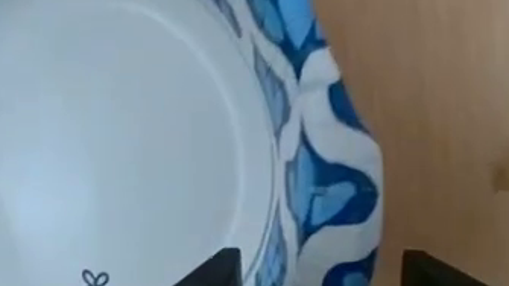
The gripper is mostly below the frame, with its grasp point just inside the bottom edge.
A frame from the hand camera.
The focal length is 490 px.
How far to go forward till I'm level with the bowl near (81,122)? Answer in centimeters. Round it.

6cm

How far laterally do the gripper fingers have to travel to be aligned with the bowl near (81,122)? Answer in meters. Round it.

left 0.08m

